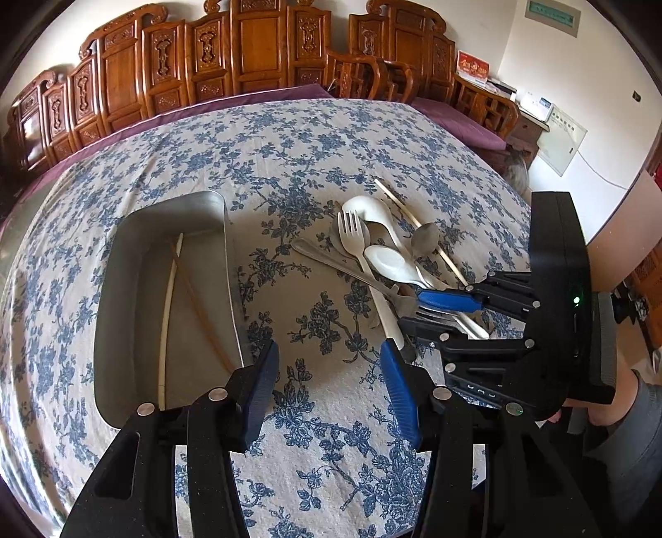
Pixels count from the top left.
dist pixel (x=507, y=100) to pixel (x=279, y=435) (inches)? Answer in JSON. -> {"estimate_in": 60.4}
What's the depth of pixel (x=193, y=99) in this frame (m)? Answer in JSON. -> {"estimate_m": 0.841}
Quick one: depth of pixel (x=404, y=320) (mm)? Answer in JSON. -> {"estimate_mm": 202}
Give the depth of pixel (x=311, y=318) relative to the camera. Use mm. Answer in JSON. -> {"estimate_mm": 218}
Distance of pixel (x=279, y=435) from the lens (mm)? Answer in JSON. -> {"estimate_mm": 160}
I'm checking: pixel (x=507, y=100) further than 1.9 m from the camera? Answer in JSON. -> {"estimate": false}
